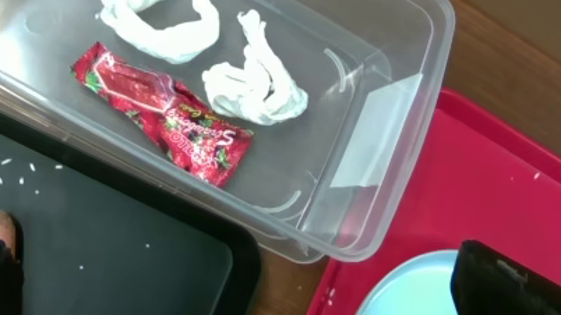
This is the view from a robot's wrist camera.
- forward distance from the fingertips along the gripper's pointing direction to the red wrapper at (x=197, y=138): 0.208 m
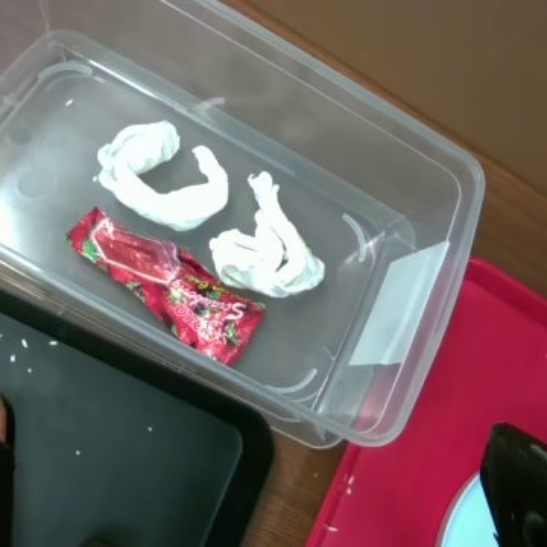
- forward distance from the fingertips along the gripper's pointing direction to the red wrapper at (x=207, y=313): 0.207 m
